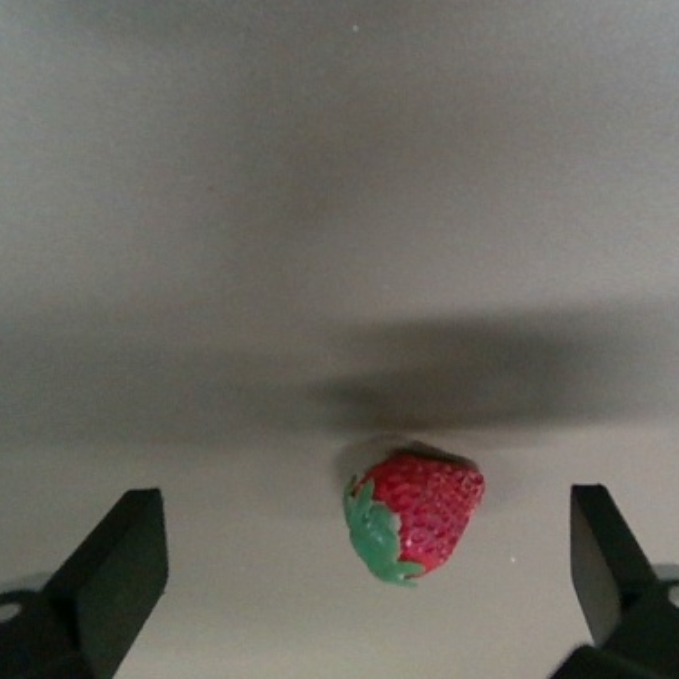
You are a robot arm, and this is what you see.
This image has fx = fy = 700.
### sideways offset the strawberry vs gripper
9 mm right to line up with the strawberry.

### Give the up/down error between the gripper's forward axis and the strawberry, measured in the wrist camera view.
Jog 5 mm down.

### How much approach distance remains between the fingertips and the strawberry?
Close to 7 mm.

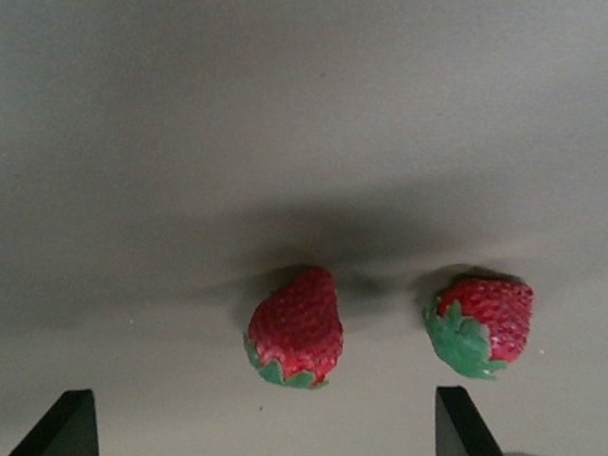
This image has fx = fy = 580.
### sideways offset the strawberry @ <295, 334> vs gripper
8 mm right to line up with the strawberry @ <295, 334>.

### Give the up/down error between the gripper's forward axis and the strawberry @ <295, 334>, measured in the wrist camera view.
Jog 14 mm up.

### How much approach distance remains between the fingertips and the strawberry @ <295, 334>?
Close to 13 mm.

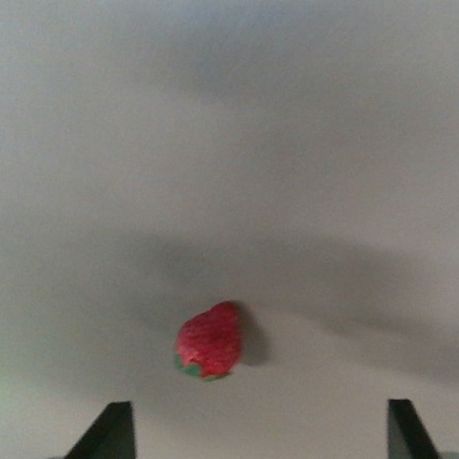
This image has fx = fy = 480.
### sideways offset the strawberry vs gripper
28 mm left to line up with the strawberry.

### Give the up/down error between the gripper's forward axis and the strawberry, measured in the wrist camera view.
Jog 4 mm up.

### How much approach distance remains between the fingertips and the strawberry?
Close to 66 mm.

